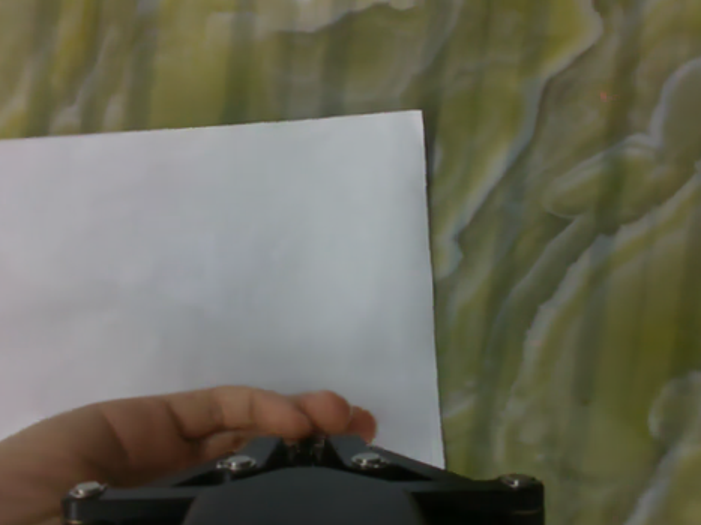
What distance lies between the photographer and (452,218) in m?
0.284

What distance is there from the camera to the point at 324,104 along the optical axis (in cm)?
27.8

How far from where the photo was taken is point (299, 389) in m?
0.283

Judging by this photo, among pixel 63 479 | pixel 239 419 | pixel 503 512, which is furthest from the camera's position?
pixel 239 419

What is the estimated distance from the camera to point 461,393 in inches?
11.35

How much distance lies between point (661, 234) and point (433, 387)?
4.50 inches

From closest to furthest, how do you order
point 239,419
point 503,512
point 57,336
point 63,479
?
point 503,512
point 63,479
point 239,419
point 57,336

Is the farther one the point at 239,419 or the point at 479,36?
the point at 479,36

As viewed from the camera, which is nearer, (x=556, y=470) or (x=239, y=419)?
(x=239, y=419)

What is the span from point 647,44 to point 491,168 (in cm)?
8.1

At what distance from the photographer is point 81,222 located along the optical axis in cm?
27.4

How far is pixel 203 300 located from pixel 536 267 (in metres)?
0.139

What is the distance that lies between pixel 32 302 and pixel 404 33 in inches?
7.43

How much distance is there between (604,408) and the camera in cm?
29.2

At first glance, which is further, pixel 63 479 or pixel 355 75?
pixel 355 75

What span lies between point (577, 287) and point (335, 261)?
101mm

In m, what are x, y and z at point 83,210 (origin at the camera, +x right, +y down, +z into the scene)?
(-0.110, -0.021, 0.274)

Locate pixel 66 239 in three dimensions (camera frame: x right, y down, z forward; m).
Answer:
(-0.117, -0.010, 0.274)

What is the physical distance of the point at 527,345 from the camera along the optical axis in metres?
0.289

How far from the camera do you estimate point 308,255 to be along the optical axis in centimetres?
28.0

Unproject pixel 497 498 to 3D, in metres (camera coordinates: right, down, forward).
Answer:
(0.026, 0.042, 0.122)

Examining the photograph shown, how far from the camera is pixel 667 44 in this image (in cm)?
28.6

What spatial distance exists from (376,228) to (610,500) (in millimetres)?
152
